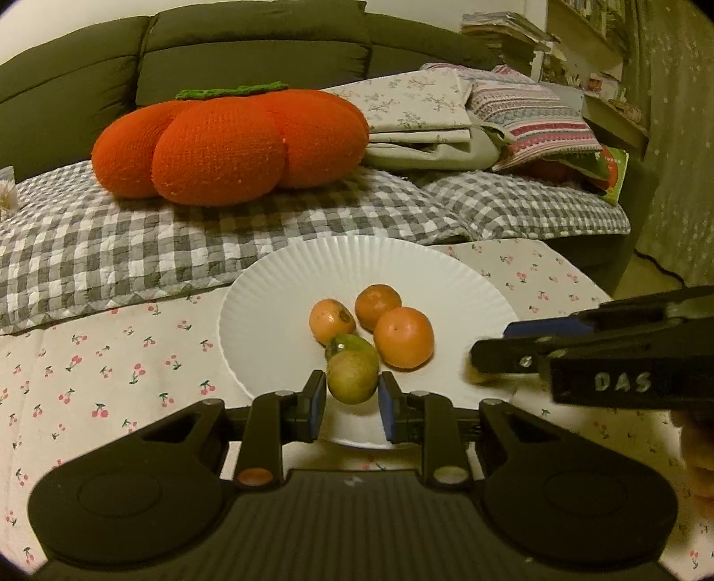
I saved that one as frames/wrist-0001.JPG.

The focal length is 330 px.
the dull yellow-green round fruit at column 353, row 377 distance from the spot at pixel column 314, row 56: 81.1 cm
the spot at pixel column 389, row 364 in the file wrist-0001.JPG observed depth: 23.3 cm
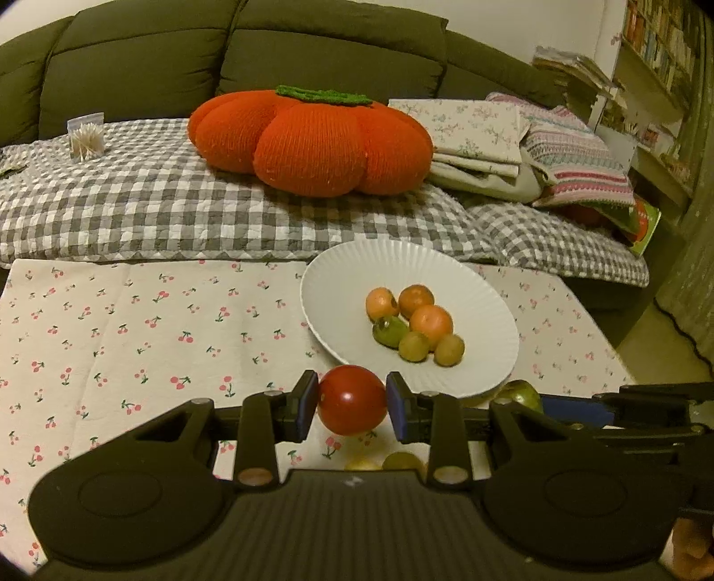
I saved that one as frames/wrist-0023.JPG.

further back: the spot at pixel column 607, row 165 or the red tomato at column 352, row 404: The spot at pixel column 607, row 165
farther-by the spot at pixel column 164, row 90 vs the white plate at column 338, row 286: 27.7 cm
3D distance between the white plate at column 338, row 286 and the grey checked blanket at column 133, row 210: 25.7 cm
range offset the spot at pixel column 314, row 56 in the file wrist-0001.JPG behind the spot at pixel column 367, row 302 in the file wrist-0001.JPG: 39.8 cm
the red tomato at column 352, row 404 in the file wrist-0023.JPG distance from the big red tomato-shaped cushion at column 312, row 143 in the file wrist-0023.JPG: 28.8 cm
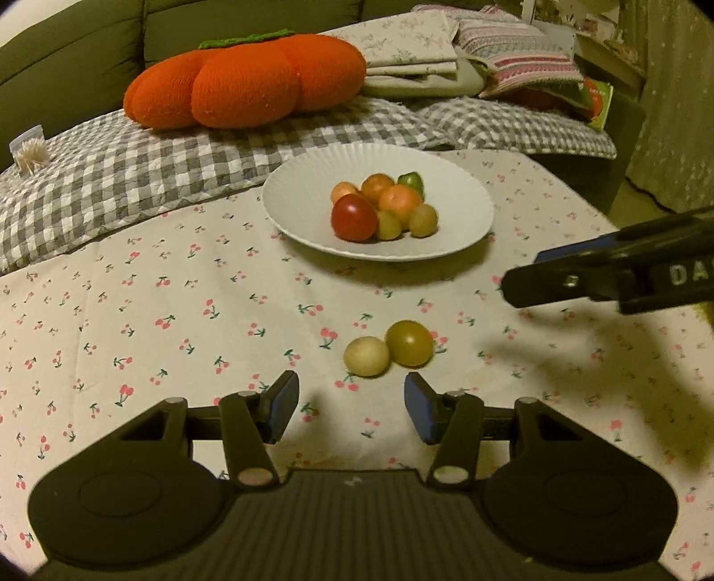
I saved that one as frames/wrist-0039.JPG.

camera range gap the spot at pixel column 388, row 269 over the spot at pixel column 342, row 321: 3.5 cm
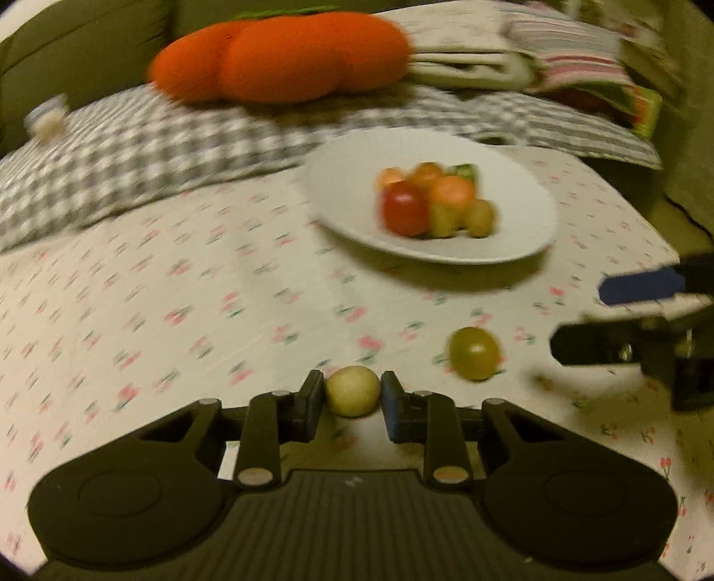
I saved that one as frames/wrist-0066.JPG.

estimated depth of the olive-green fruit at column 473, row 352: 16.5 cm
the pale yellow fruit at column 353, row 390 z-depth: 13.9 cm
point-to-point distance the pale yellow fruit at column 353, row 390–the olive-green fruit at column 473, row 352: 6.9 cm
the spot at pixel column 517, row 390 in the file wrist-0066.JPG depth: 17.1 cm
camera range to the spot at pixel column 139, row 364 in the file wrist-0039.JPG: 20.0 cm
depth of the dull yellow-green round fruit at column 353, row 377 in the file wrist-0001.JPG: 14.1 cm
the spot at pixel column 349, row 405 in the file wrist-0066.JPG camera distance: 13.9 cm
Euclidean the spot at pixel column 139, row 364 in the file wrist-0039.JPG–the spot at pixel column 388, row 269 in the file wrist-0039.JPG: 20.9 cm
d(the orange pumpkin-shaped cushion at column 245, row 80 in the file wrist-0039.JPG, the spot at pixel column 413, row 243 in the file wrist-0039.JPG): 25.4 cm
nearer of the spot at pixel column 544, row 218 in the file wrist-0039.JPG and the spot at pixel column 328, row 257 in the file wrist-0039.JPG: The spot at pixel column 328, row 257 in the file wrist-0039.JPG
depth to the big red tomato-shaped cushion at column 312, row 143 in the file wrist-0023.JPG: 32.9 cm
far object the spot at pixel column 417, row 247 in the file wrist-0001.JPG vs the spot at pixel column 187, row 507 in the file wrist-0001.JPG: The spot at pixel column 417, row 247 in the file wrist-0001.JPG
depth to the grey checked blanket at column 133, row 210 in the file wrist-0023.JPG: 31.4 cm
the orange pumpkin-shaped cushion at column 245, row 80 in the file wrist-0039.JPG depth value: 29.2 cm
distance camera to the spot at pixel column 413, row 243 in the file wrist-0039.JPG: 26.9 cm
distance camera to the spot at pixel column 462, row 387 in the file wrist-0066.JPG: 17.3 cm
